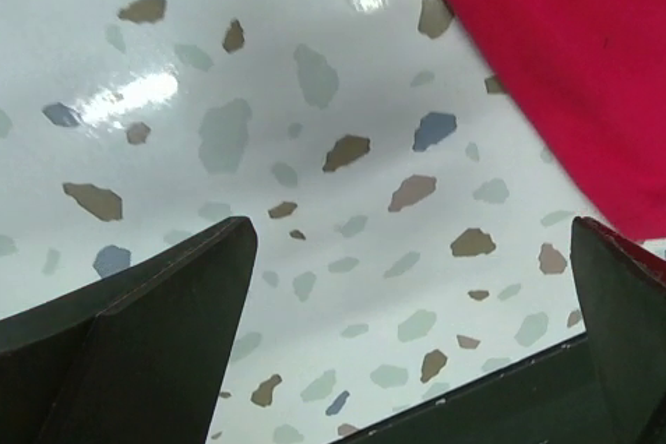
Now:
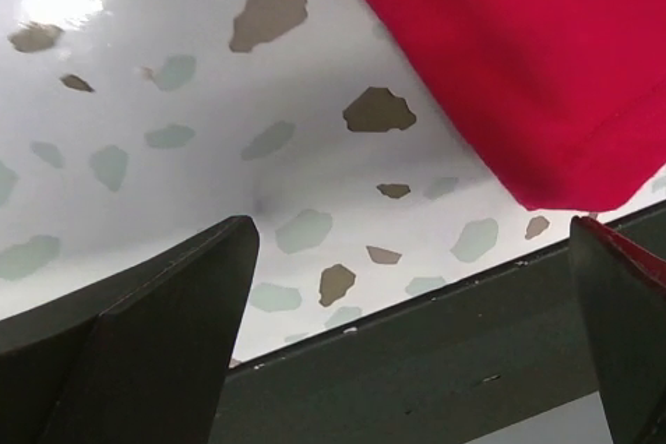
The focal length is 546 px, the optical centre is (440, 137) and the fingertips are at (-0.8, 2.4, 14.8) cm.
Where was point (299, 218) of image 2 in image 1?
[414, 316]
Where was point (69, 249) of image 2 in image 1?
[267, 341]
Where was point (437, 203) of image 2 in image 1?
[506, 302]
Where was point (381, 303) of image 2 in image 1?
[464, 379]
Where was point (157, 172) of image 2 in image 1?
[331, 288]
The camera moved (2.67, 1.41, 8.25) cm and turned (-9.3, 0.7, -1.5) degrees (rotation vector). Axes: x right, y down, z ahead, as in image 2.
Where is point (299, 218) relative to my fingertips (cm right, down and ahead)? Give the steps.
Same point in image 1: (414, 316)
Lens distortion: small
With the camera's turn undone = (414, 316) rotated by (9.3, -0.7, 1.5) degrees = (405, 221)
Parallax in x = 405 - 299 = 106 px
Pixels from centre = 405 - 440 = -35 px
Depth = (focal length × move right - pixels from centre × move ahead) / parallax = (546 × 2.67 - (-35) × 8.25) / 106 = (1457.82 - (-288.75)) / 106 = 1746.57 / 106 = 16.5 cm
Right of the camera = (x - centre x) × depth / focal length = (299 - 440) × 16.5 / 546 = -4.3 cm
Down from the camera = (y - centre y) × depth / focal length = (218 - 137) × 16.5 / 546 = 2.4 cm
Offset = (right, down, depth) - fingertips = (-4.3, 2.4, 16.5) - (-0.8, 2.4, 14.8) = (-3.5, 0.0, 1.7) cm
Is that point where the fingertips would close? maybe
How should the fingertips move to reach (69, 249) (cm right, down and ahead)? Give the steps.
Same point in image 1: (267, 341)
Lens distortion: small
With the camera's turn undone = (267, 341) rotated by (9.3, -0.7, 1.5) degrees = (264, 241)
Parallax in x = 264 - 69 = 195 px
Pixels from centre = 264 - 440 = -176 px
Depth = (focal length × move right - pixels from centre × move ahead) / parallax = (546 × 2.67 - (-176) × 8.25) / 195 = (1457.82 - (-1452)) / 195 = 2909.82 / 195 = 14.9 cm
Right of the camera ≈ -10.3 cm
Down from the camera ≈ 3.1 cm
Offset = (right, down, depth) - fingertips = (-10.3, 3.1, 14.9) - (-0.8, 2.4, 14.8) = (-9.5, 0.7, 0.1) cm
Is that point where the fingertips would close? no
